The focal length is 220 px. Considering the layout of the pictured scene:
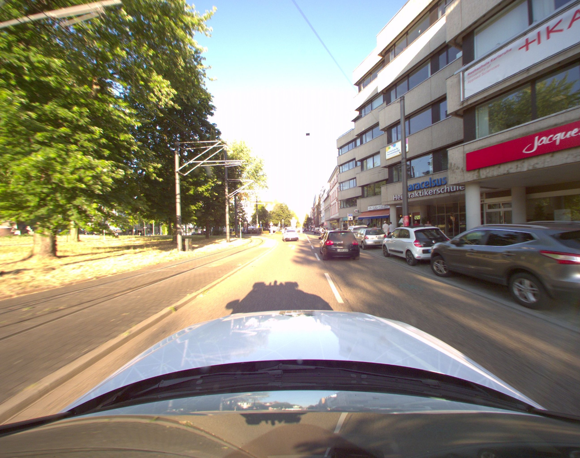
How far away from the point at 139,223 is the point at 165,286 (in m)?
7.56

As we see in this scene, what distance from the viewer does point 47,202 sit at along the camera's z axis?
8.79 m

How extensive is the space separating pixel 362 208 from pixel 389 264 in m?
24.5

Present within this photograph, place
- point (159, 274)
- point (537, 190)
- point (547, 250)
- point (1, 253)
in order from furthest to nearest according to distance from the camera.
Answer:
point (537, 190)
point (1, 253)
point (159, 274)
point (547, 250)

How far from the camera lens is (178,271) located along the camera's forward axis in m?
7.97

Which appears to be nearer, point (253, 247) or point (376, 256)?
point (376, 256)

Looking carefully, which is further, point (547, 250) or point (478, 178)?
point (478, 178)

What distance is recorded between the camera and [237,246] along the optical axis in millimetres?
20593

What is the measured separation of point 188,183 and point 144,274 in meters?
12.5

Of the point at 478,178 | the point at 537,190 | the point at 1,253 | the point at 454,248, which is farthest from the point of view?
the point at 537,190

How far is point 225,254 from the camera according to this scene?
1333 cm

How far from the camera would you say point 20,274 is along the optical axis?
6.63m

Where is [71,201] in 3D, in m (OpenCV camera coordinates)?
(-8.79, -1.04, 8.57)

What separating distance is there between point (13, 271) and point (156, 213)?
9.95m

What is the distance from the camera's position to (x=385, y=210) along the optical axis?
28081 millimetres

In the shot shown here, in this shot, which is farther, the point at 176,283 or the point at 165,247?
the point at 165,247

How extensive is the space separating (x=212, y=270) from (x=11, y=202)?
7784 millimetres

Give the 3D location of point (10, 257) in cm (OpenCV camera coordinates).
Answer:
(-1376, 142, 1054)

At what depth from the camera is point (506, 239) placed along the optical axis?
500cm

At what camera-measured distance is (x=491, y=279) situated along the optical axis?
16.1ft

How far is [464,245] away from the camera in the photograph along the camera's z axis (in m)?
5.73

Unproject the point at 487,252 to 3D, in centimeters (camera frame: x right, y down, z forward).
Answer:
(443, 56, 497)

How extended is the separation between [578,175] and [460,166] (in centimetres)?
524
